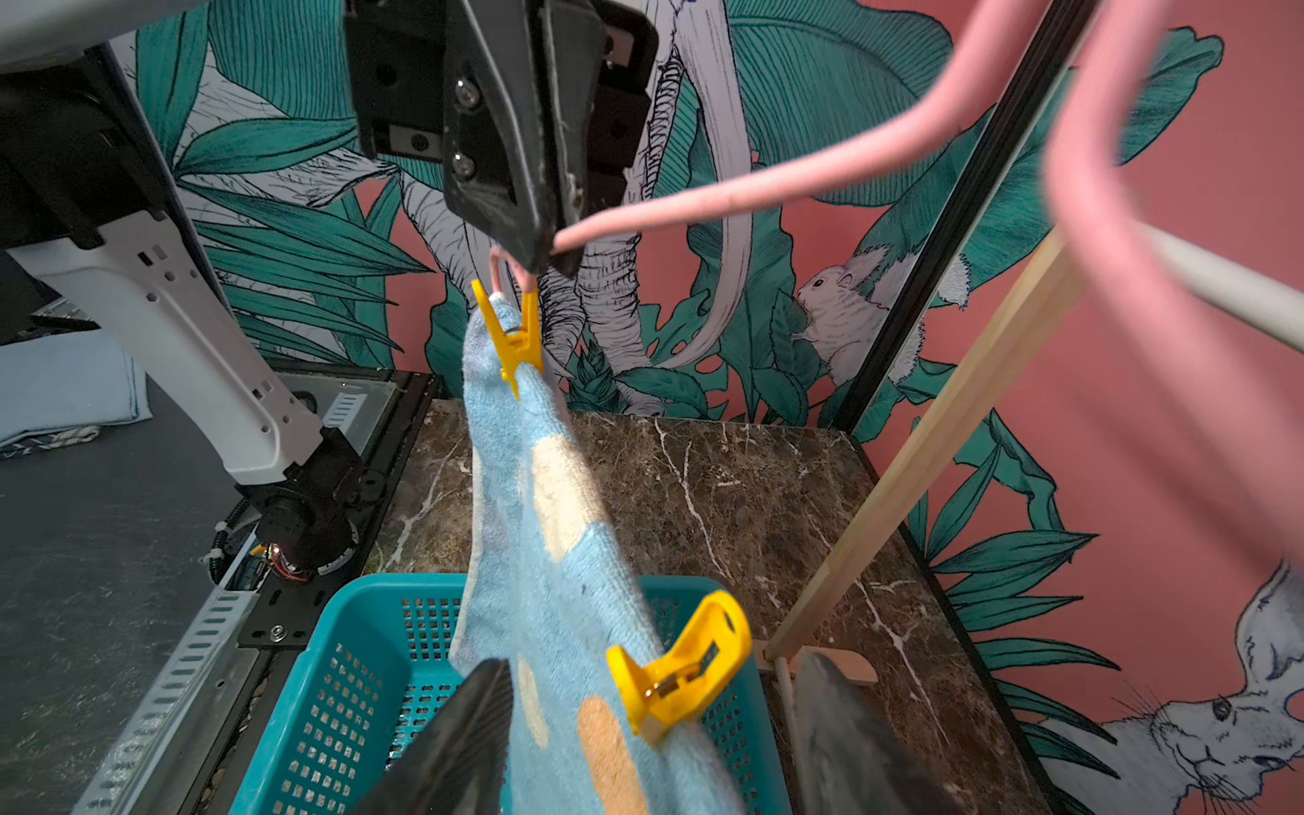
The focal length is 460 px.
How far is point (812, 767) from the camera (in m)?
0.076
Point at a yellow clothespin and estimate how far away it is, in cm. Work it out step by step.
Pixel: (518, 346)
Edge pixels: (493, 341), (540, 325)
Apparent span = sqrt((540 - 493)^2 + (341 - 325)^2) = 50 px
Real span ≈ 2.1 cm
Distance = focal length * real span / apparent span = 460 * 2.1 / 50 = 19.3 cm
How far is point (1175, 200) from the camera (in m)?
0.416
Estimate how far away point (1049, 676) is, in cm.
48.2
